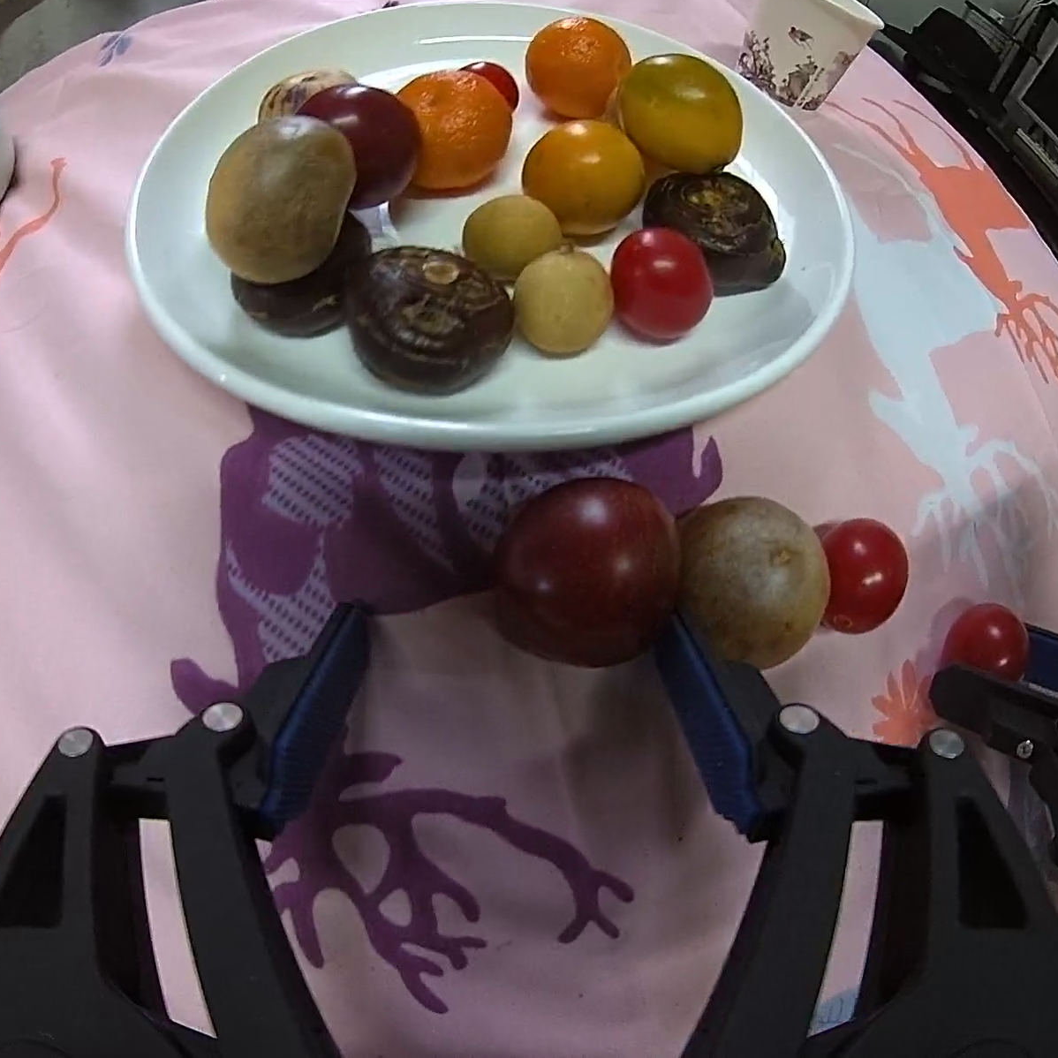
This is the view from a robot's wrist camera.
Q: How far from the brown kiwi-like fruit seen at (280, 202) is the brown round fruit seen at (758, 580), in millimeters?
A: Looks like 131 mm.
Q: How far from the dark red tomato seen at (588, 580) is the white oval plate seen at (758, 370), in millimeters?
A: Looks like 65 mm.
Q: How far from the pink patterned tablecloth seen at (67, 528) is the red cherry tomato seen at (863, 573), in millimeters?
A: Looks like 222 mm.
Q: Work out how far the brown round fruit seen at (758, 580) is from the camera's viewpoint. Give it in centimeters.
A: About 10.6 cm from the camera.
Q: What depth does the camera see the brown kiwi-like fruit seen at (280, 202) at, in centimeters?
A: Depth: 9.9 cm.
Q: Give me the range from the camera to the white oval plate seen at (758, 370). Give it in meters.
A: It's 0.117 m away.
